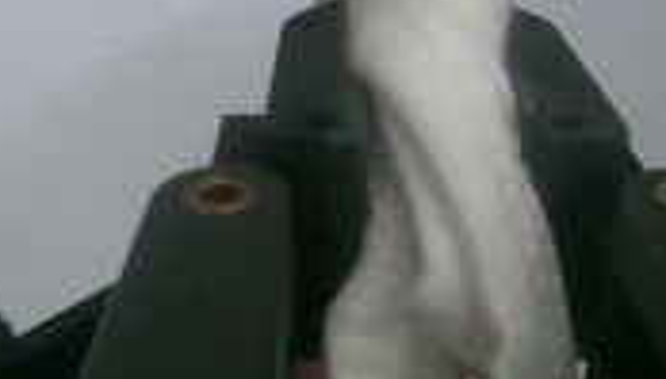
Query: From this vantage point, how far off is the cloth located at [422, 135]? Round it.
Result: Maybe 0.09 m.
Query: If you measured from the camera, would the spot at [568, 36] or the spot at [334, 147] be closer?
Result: The spot at [334, 147] is closest.
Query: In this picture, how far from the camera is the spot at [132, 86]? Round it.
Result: The camera is 0.36 m from the spot at [132, 86].
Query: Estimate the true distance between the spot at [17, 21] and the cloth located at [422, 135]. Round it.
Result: They're about 0.33 m apart.
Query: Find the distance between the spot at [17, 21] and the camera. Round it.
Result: About 0.38 m from the camera.
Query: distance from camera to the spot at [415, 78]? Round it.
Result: The camera is 0.09 m from the spot at [415, 78].
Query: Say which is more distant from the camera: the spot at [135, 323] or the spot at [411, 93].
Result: The spot at [411, 93] is further.
